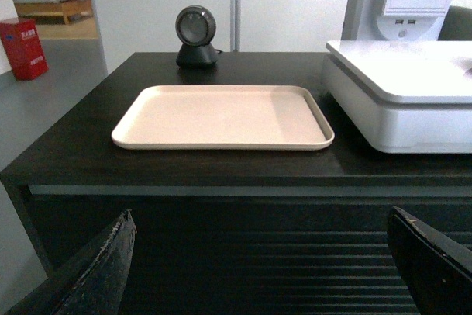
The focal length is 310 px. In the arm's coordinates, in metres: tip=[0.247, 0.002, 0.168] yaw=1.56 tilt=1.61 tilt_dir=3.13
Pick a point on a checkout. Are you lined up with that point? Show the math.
Checkout: pixel (232, 261)
Going straight down, the gripper lands: below the image
Error right in the image ≈ -0.002 m
Error up in the image ≈ 0.224 m
Image right, in the arm's axes = (cos(yaw), sin(yaw)) = (cos(1.56), sin(1.56)) = (0.011, 1.000)
Image up, in the arm's axes = (-sin(yaw), cos(yaw)) = (-1.000, 0.011)
Move = error right · image right + error up · image up = -0.002 · (0.011, 1.000) + 0.224 · (-1.000, 0.011) = (-0.224, 0.000) m
New position = tip + move = (0.247, 0.002) + (-0.224, 0.000) = (0.023, 0.002) m
Length of the move = √((-0.224)² + 0.000²) = 0.224 m
Lined up (within 0.02 m)? 0.224 ≥ 0.02, so no
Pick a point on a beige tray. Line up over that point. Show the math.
Beige tray: pixel (224, 117)
Going straight down, the gripper lands: below the image
Error right in the image ≈ -0.015 m
Error up in the image ≈ 0.386 m
Image right, in the arm's axes = (cos(yaw), sin(yaw)) = (cos(1.56), sin(1.56)) = (0.011, 1.000)
Image up, in the arm's axes = (-sin(yaw), cos(yaw)) = (-1.000, 0.011)
Move = error right · image right + error up · image up = -0.015 · (0.011, 1.000) + 0.386 · (-1.000, 0.011) = (-0.386, -0.011) m
New position = tip + move = (0.247, 0.002) + (-0.386, -0.011) = (-0.139, -0.009) m
Length of the move = √((-0.386)² + (-0.011)²) = 0.386 m
Lined up before the move (within 0.02 m)? 0.386 ≥ 0.02, so no
